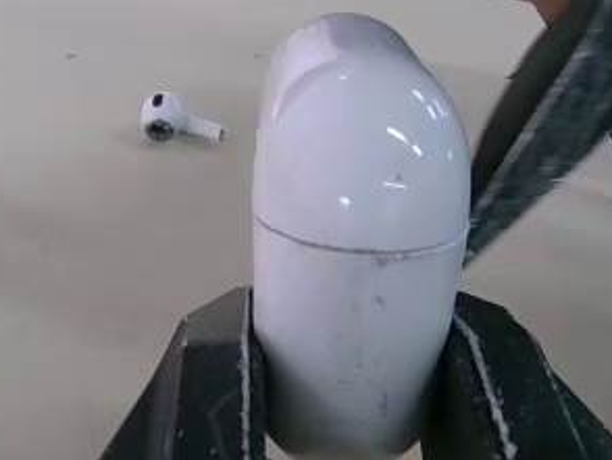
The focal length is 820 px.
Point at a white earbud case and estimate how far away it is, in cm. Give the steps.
Location: (359, 232)
Opposite edges: (252, 243), (465, 243)
Apparent size = 465 - 252 = 213 px
Real size ≈ 2.0 cm
Distance from the camera = focal length × real size / apparent size = 820 × 2.0 / 213 = 7.7 cm
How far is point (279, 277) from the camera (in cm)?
7.7
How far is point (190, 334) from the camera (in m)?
0.081
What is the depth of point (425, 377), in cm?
8.0
